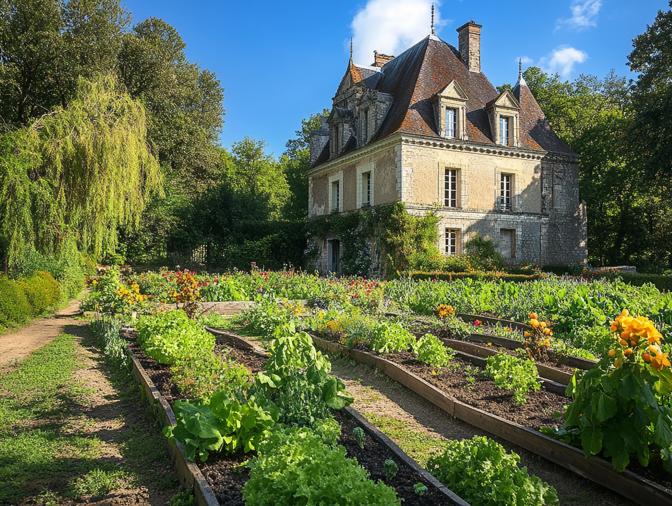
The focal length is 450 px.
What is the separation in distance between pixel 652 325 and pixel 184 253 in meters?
23.7

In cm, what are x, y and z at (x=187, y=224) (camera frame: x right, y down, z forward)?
(-786, -149, 2403)

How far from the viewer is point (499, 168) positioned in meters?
20.8

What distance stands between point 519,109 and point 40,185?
19.1m

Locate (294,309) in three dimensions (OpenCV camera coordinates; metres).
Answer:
(-0.86, 1.17, 9.41)

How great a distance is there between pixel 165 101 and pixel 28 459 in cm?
2235

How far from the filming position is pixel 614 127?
24.7 metres

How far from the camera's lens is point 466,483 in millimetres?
2838

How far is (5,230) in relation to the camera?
30.6 feet

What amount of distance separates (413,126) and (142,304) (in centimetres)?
1367

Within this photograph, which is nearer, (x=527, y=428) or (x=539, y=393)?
(x=527, y=428)

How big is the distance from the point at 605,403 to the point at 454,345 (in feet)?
12.8

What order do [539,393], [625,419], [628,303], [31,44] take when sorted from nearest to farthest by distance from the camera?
[625,419]
[539,393]
[628,303]
[31,44]

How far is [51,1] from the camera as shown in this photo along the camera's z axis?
19047 millimetres

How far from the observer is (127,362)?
634 centimetres

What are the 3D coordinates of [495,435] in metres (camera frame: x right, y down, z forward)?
(1.43, 1.64, 4.09)

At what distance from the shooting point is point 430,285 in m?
11.4

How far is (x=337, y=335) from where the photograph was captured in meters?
7.59

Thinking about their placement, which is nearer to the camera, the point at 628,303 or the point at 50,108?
the point at 628,303

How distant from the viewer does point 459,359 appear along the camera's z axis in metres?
6.25

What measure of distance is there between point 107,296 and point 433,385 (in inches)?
307

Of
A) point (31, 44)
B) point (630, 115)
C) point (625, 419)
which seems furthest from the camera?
point (630, 115)

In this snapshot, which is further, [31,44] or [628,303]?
[31,44]
